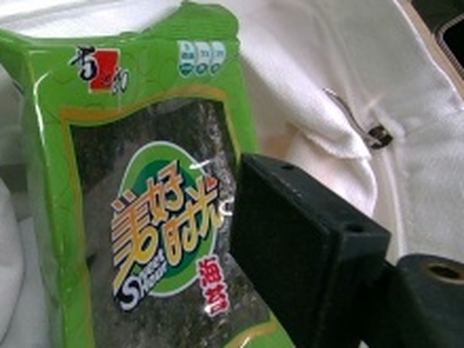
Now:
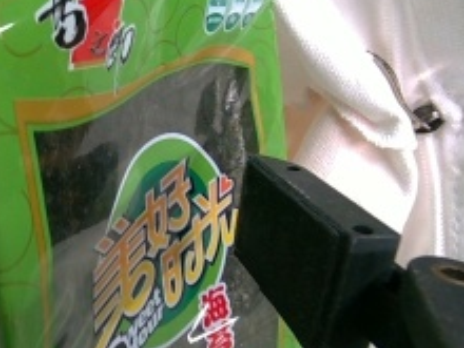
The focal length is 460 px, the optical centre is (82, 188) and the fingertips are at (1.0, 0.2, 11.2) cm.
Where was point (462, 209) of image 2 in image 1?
[414, 203]
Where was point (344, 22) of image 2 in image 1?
[306, 70]
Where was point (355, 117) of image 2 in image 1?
[318, 137]
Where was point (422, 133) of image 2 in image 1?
[377, 148]
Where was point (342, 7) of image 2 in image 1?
[303, 60]
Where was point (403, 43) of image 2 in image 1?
[351, 81]
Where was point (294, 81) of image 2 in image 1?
[272, 117]
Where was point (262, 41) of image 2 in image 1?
[232, 83]
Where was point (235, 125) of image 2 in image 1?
[215, 141]
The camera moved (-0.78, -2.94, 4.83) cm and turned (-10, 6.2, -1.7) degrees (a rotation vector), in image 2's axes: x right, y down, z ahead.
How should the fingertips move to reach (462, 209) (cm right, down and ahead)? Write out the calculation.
Same point in image 1: (414, 203)
Lens distortion: small
Corrected for the turn = (414, 203) rotated by (10, -6.2, 1.7) degrees = (346, 133)
Parallax in x = 346 - 462 = -116 px
Pixels from centre = 346 - 82 = 264 px
Depth = (focal length * move right - pixels from centre * move ahead) / parallax = (460 * (-0.78) - 264 * 4.83) / (-116) = (-358.8 - 1275.12) / (-116) = -1633.92 / (-116) = 14.1 cm
Right of the camera ~ 11.8 cm
Down from the camera ~ 0.7 cm
From the fingertips = (right, down, depth) - fingertips = (11.8, 0.7, 14.1) - (1.0, 0.2, 11.2) = (10.8, 0.5, 2.9) cm
Would closing now pinch that exact spot? no
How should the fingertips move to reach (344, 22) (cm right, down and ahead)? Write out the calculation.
Same point in image 1: (306, 70)
Lens distortion: small
Corrected for the turn = (306, 70) rotated by (10, -6.2, 1.7) degrees = (263, -6)
Parallax in x = 263 - 344 = -81 px
Pixels from centre = 263 - 82 = 181 px
Depth = (focal length * move right - pixels from centre * move ahead) / parallax = (460 * (-0.78) - 181 * 4.83) / (-81) = (-358.8 - 874.23) / (-81) = -1233.03 / (-81) = 15.2 cm
Right of the camera ~ 8.8 cm
Down from the camera ~ -5.6 cm
From the fingertips = (right, down, depth) - fingertips = (8.8, -5.6, 15.2) - (1.0, 0.2, 11.2) = (7.8, -5.8, 4.0) cm
Would closing now pinch that exact spot? no
